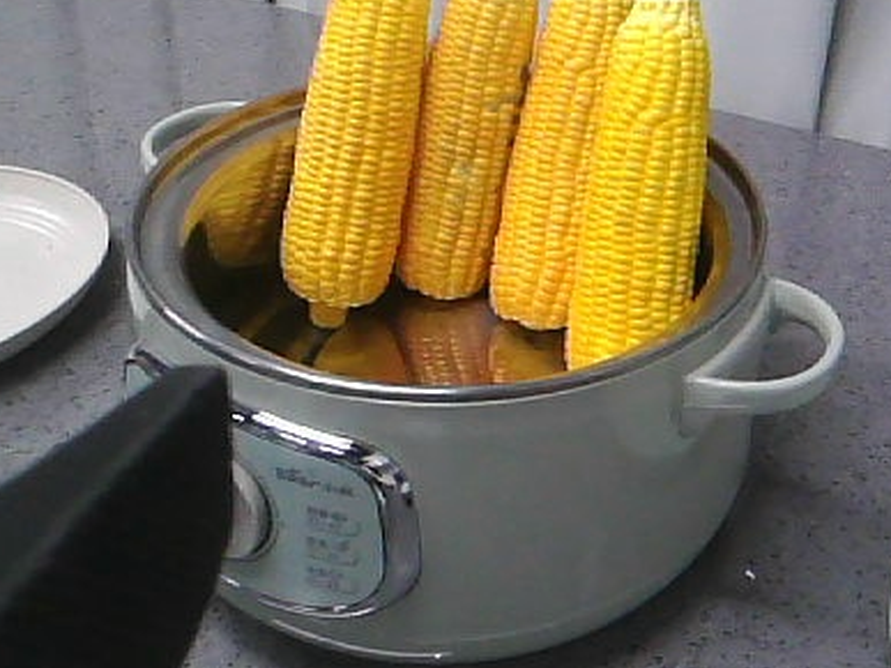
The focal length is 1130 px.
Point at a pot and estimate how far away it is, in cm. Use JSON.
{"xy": [459, 498], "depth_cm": 35.1}
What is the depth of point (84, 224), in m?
0.624
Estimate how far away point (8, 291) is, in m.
0.585
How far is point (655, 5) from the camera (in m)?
0.439
